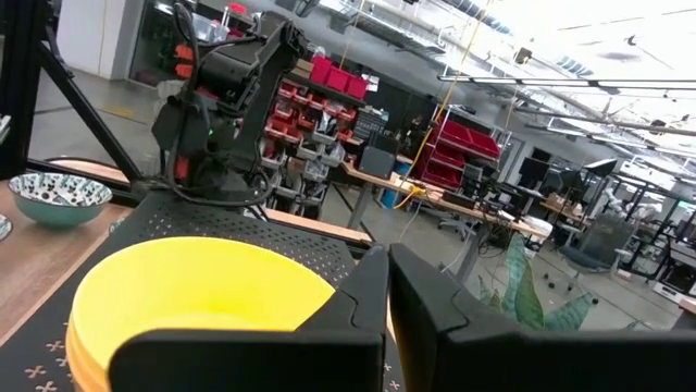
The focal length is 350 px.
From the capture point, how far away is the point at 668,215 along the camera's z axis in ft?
14.517

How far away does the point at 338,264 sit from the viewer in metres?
0.378

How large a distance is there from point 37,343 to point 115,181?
581 mm

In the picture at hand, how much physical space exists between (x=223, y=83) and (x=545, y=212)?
4706 millimetres

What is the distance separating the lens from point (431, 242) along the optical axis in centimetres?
398.3

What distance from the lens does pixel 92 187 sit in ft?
1.788

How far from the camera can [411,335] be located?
0.077 meters

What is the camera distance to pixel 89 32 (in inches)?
169.76

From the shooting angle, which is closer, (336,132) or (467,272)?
(336,132)

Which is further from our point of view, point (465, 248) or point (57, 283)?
point (465, 248)

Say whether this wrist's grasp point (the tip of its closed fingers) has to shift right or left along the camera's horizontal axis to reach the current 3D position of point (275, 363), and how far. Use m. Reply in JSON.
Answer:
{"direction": "left", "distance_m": 0.018}

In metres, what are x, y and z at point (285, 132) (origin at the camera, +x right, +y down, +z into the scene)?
(-0.418, -0.416, 2.276)

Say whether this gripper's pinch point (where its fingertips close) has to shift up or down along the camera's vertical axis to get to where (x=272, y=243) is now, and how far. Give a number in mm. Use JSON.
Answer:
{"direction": "down", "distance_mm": 31}

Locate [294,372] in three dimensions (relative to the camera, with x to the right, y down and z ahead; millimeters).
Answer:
(-5, 17, 34)

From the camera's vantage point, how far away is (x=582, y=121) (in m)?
5.016

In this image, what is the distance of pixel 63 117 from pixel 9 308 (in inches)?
151.18

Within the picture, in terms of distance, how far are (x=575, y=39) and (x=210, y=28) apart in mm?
4241

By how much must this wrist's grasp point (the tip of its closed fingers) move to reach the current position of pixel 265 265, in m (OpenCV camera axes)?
(-0.060, 0.022, 0.097)

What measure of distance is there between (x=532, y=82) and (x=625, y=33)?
1.093 m

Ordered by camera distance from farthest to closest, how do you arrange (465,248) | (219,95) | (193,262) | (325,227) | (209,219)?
(465,248)
(325,227)
(219,95)
(209,219)
(193,262)

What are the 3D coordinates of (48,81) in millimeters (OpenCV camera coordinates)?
(-477, -182, 547)

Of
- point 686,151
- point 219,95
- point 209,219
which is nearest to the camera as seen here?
point 209,219

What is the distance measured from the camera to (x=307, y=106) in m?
2.255

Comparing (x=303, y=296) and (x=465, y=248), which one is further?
(x=465, y=248)

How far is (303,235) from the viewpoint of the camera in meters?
0.416

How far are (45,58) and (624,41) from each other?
5357 mm

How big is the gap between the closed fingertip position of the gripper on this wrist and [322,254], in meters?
0.284
